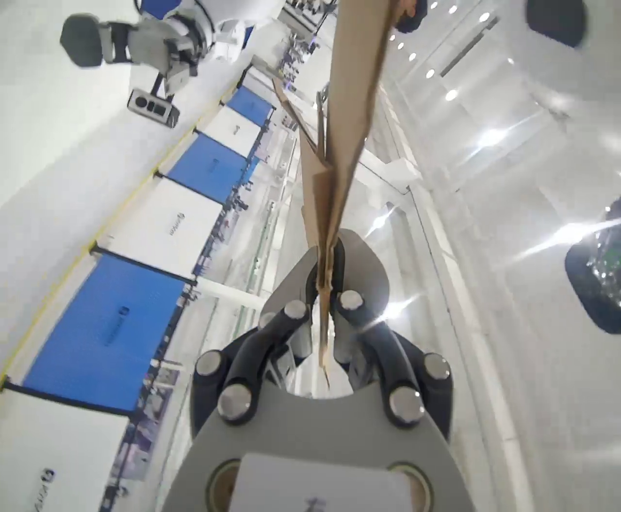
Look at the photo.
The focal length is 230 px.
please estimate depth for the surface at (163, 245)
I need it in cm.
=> 309 centimeters
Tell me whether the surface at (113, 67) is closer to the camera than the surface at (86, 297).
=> Yes
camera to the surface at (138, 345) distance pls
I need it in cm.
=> 241 centimeters
